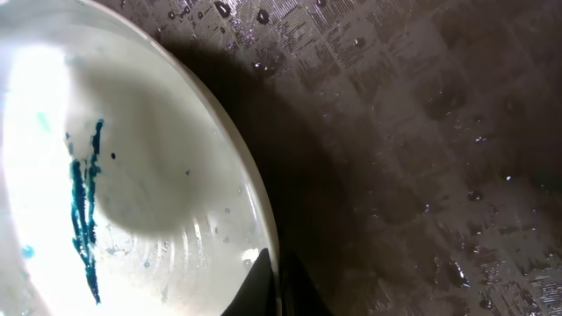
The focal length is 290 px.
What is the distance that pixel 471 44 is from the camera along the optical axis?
7.1 centimetres

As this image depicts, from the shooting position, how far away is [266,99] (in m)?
0.098

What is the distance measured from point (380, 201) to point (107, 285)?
0.124 meters

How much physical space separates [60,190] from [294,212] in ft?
0.348

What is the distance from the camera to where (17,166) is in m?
0.132

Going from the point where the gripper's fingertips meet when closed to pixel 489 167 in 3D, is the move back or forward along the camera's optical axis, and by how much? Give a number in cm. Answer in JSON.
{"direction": "back", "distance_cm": 2.0}

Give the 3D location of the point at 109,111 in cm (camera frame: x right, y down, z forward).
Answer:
(-6.4, -1.7, 10.7)

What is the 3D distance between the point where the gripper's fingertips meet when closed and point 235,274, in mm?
18

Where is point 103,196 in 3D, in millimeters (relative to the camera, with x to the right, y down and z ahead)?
(-73, 16, 118)

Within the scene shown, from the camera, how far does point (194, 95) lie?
0.291ft

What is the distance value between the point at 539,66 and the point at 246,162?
0.077 m

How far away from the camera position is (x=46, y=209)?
0.431ft

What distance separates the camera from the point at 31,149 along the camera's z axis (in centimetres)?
12.5

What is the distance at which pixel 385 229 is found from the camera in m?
0.090

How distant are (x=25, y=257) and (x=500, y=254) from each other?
19.8 cm

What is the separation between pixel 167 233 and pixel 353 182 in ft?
0.239

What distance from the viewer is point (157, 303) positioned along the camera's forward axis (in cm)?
11.8

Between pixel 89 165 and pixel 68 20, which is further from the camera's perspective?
pixel 89 165

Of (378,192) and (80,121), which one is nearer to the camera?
(378,192)

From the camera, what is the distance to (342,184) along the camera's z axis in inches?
3.66

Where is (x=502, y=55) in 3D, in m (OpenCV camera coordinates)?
(0.055, -0.025, 0.069)

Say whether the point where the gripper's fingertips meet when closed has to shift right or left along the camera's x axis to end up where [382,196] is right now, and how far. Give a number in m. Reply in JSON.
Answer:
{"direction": "right", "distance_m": 0.032}

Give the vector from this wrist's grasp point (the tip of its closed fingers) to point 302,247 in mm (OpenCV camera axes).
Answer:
(9, -2, 10)

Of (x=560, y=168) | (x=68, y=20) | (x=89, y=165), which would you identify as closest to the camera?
(x=560, y=168)

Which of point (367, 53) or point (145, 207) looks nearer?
point (367, 53)

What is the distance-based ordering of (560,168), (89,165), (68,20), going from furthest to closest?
(89,165), (68,20), (560,168)

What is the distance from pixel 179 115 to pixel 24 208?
0.106 metres
